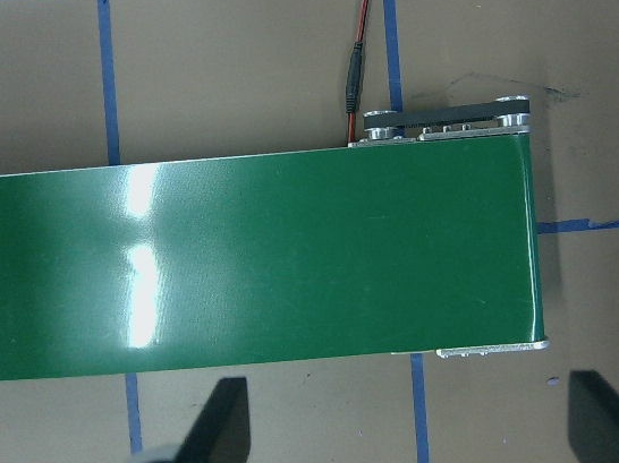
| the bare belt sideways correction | Left 79 millimeters. |
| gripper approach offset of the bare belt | 222 millimeters. |
